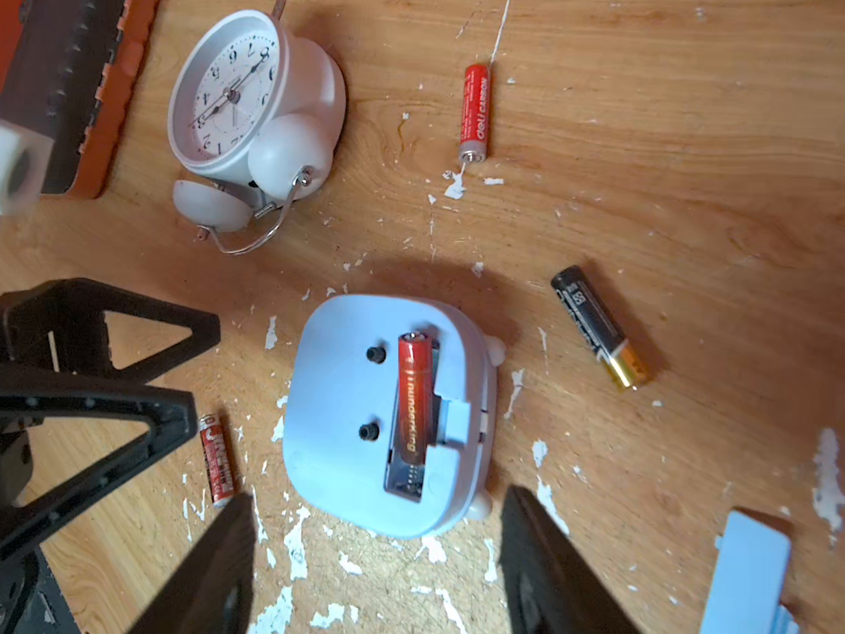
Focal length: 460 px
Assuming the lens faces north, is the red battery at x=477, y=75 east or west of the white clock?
East

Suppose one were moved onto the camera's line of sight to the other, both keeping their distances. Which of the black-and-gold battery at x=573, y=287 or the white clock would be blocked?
The white clock

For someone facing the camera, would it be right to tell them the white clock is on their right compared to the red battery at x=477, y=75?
Yes

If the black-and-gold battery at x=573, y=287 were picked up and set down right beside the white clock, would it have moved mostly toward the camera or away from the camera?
Away from the camera

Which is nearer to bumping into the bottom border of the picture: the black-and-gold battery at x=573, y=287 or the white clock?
The black-and-gold battery

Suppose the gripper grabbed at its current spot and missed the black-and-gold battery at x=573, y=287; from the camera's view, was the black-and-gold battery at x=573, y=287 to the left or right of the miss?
Right

